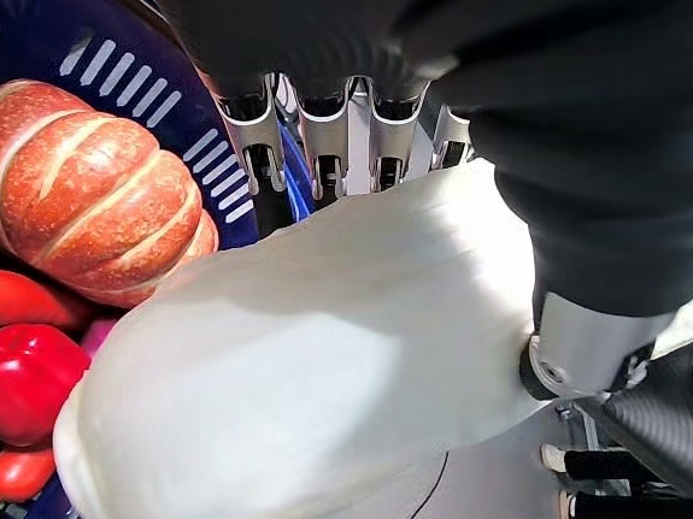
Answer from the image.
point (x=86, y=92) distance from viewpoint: 35.5 centimeters
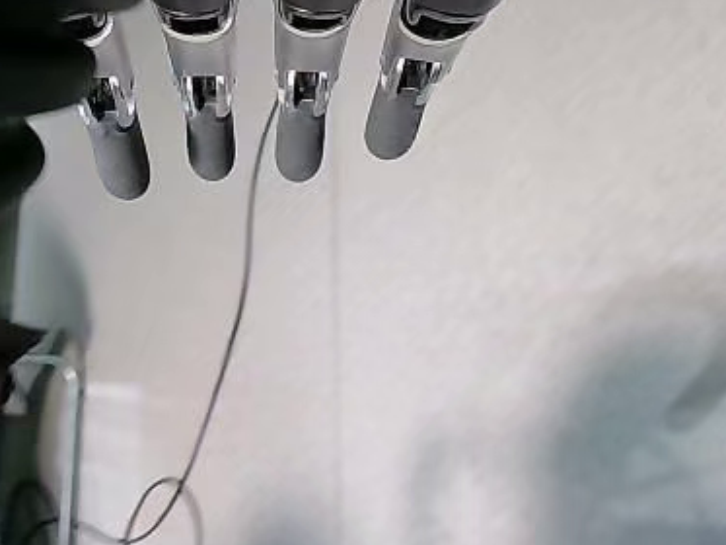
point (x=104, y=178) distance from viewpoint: 15.0 centimeters
